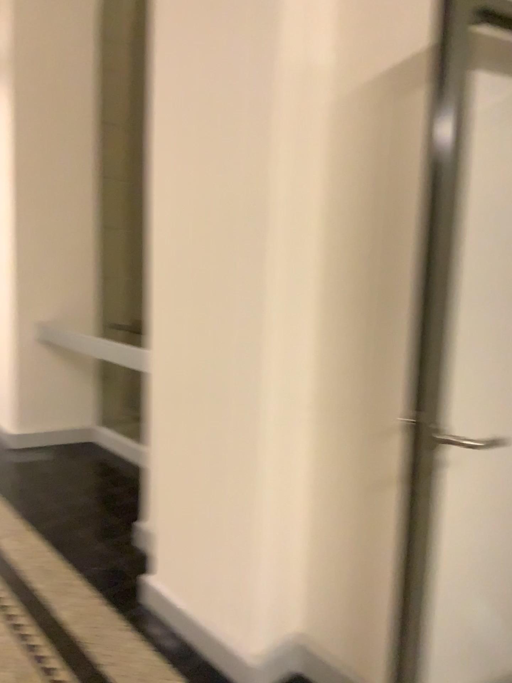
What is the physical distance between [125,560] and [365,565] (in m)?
1.36

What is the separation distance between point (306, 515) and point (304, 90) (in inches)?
56.2

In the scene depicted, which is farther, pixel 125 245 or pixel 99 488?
pixel 125 245

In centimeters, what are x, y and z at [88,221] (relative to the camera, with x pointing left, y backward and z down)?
(130, -440, -91)

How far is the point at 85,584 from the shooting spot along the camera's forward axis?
2.57 meters

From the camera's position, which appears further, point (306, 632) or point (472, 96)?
point (306, 632)

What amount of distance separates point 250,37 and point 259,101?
0.68ft

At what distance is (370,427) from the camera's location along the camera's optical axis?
1819 millimetres

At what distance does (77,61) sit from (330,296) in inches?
132

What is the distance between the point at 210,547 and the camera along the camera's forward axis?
2121 millimetres

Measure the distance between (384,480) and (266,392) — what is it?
0.46 metres

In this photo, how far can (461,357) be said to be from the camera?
65.4 inches

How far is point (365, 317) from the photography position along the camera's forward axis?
1.81 m

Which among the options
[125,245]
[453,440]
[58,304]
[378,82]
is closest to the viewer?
[453,440]

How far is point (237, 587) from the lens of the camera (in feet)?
6.62

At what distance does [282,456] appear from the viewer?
6.27 ft

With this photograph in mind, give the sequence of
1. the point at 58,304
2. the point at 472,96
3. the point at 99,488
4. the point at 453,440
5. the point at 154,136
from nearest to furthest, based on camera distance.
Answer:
the point at 472,96
the point at 453,440
the point at 154,136
the point at 99,488
the point at 58,304

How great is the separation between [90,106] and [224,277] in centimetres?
299

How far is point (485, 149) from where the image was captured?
159 cm

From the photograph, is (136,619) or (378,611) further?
(136,619)

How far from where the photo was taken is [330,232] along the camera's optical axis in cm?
189

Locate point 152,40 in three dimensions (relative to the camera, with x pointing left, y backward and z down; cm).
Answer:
(41, -222, -117)

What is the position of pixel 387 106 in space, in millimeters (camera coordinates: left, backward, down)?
(-387, -1704, -695)
